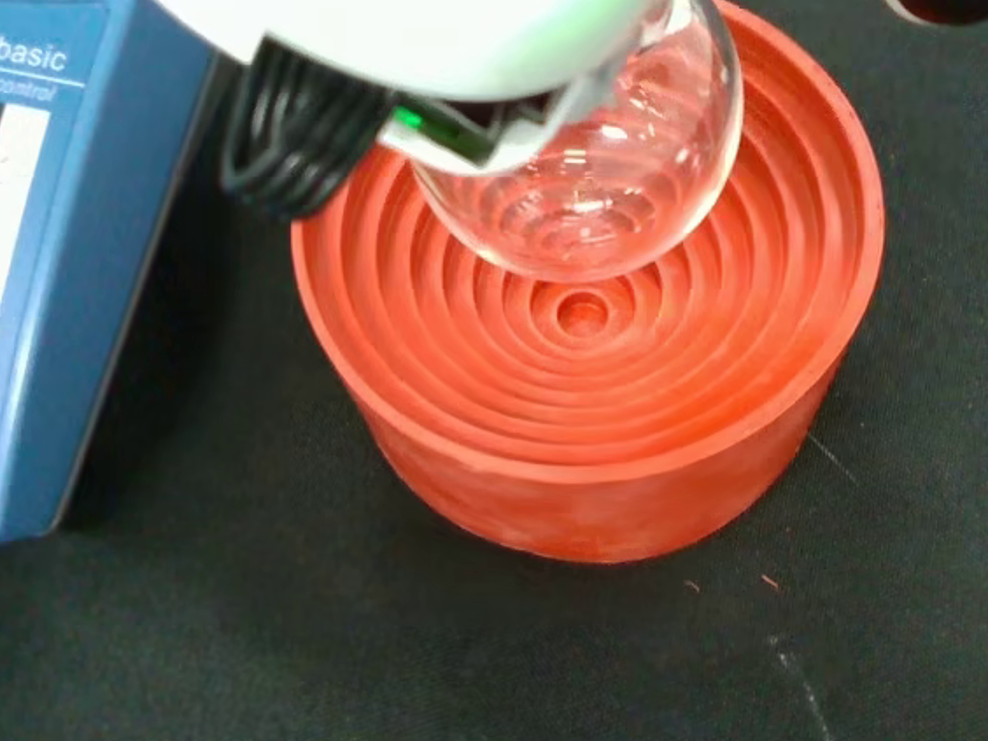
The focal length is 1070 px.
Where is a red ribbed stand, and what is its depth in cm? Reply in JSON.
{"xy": [598, 421], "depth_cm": 17.3}
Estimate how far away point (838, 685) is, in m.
0.187
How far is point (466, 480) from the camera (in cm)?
16.8
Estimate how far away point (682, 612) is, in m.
0.193
